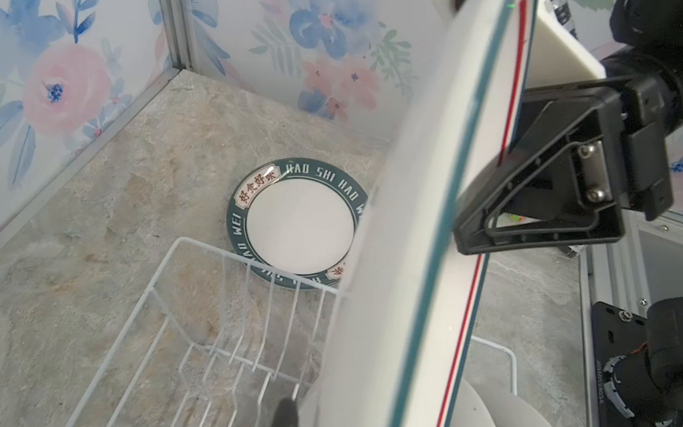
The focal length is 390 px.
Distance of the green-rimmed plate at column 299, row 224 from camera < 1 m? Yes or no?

yes

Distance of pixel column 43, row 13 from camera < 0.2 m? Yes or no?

no

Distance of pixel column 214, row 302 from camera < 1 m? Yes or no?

yes

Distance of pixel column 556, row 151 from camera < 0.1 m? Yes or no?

no

